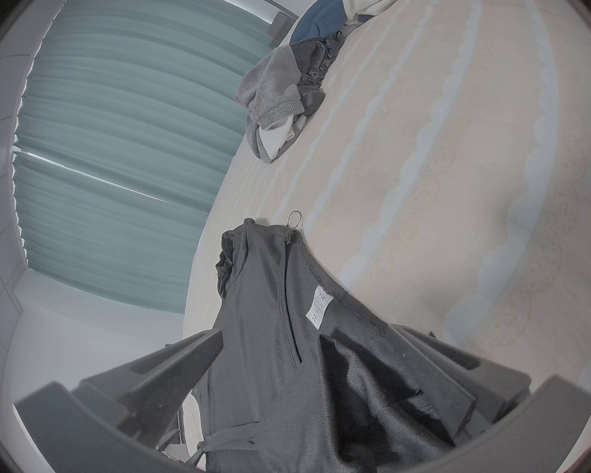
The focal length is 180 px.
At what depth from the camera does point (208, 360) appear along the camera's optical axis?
0.08m

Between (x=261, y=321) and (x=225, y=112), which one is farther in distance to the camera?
(x=225, y=112)

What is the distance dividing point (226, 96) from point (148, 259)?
170.9 centimetres

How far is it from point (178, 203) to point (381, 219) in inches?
67.78

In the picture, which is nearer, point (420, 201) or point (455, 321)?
point (455, 321)

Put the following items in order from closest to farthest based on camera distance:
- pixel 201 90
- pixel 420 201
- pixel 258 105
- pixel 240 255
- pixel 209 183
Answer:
pixel 420 201 < pixel 258 105 < pixel 240 255 < pixel 201 90 < pixel 209 183

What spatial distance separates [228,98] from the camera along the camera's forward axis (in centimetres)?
111.7

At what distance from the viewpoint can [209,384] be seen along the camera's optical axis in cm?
31.7

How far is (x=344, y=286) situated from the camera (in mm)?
134

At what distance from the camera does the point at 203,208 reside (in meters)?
1.53

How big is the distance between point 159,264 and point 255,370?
80.92 inches

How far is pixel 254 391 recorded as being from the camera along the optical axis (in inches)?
6.99

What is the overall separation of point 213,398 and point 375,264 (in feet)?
1.43

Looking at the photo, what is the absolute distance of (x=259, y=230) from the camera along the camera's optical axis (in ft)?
0.83

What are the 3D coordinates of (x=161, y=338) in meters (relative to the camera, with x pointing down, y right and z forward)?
(1.277, -1.720, 1.780)

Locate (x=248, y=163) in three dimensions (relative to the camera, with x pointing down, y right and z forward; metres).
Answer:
(-0.244, -0.157, 0.572)

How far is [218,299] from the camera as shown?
0.41 m

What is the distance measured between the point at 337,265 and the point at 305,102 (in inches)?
10.58

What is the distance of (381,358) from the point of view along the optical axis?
8.5 cm

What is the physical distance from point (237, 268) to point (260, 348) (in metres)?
0.17

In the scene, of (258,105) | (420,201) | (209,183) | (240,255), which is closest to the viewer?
(420,201)

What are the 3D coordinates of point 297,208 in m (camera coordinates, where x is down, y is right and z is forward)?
(-0.034, 0.002, 0.223)

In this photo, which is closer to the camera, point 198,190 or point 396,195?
point 396,195
